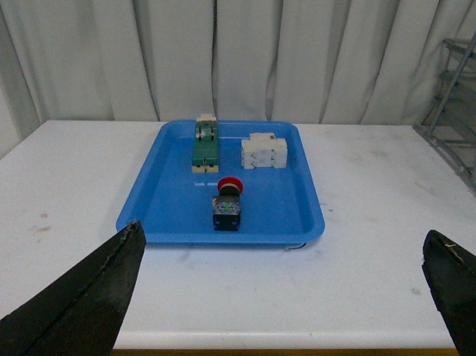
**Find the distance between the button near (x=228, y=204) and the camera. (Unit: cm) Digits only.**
46.5

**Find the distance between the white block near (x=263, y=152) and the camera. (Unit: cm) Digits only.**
58.6

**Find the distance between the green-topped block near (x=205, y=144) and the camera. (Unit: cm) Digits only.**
60.1

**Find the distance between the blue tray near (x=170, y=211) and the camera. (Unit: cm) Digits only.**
49.7

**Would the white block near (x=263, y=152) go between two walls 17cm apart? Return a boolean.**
True

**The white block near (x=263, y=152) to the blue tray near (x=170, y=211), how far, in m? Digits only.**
0.185

